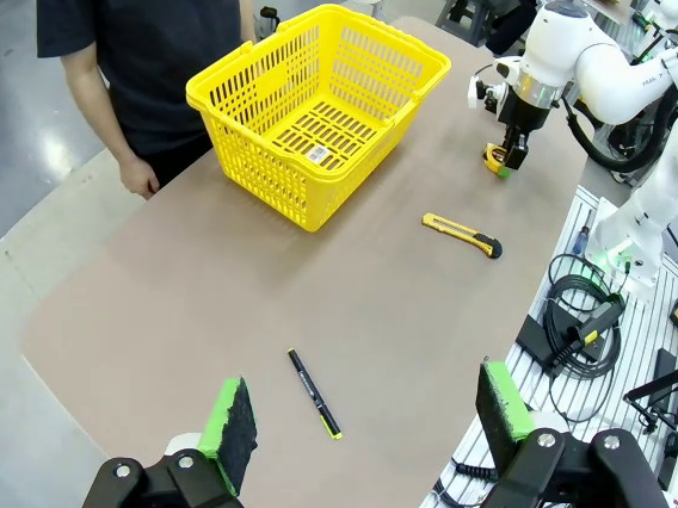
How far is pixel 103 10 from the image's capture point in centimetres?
54.8

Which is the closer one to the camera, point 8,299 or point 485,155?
point 485,155

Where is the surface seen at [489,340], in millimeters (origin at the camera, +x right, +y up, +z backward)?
(228, -131, -620)

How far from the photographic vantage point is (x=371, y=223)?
692 millimetres

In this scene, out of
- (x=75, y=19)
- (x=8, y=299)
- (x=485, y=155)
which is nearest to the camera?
(x=75, y=19)

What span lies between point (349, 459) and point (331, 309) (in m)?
0.211

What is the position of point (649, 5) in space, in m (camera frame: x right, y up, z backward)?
(1.796, 1.424, -1.714)

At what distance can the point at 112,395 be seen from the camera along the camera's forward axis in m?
0.503

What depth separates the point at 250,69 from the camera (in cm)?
61.1

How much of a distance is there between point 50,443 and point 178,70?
1.309 meters

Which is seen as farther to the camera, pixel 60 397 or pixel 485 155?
pixel 485 155

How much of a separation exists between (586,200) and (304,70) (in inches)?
31.19

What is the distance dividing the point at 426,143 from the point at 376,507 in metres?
0.633

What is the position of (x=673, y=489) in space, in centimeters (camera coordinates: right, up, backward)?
(68.3, -48.4, -58.9)

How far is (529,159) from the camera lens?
0.831 meters

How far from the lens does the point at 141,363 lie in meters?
0.532

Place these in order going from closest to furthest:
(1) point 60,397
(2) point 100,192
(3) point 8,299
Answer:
1. (1) point 60,397
2. (3) point 8,299
3. (2) point 100,192

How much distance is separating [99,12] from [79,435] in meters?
1.310

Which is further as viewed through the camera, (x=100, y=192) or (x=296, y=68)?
(x=100, y=192)

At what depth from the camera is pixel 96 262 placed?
58.7cm

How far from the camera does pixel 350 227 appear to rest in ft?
2.240

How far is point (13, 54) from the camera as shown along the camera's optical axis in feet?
6.872

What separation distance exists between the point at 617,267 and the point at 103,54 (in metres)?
1.174
